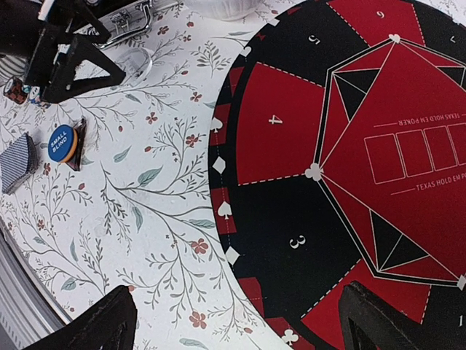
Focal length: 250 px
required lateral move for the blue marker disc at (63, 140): left
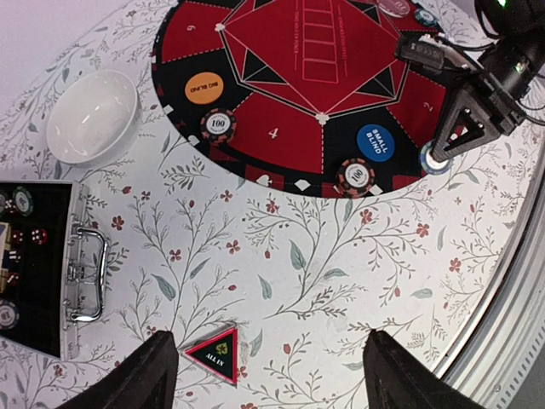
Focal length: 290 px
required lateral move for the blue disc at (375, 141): right
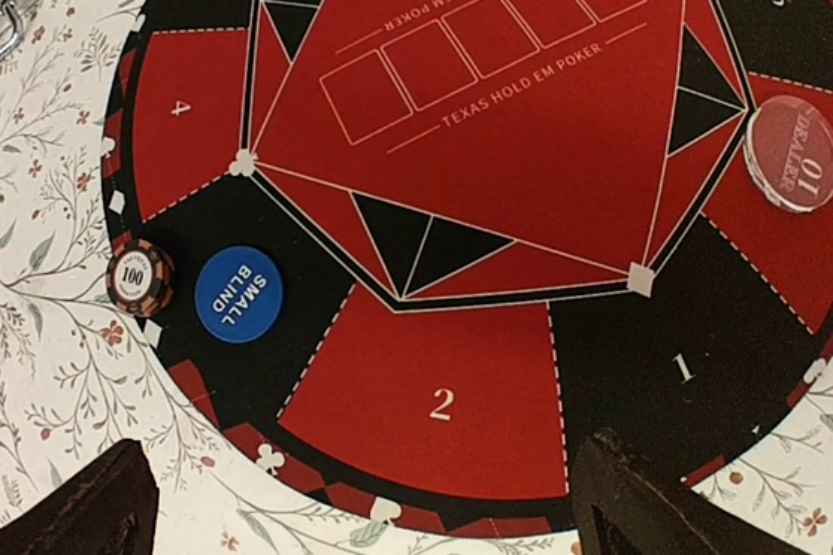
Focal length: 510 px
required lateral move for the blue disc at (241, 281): left
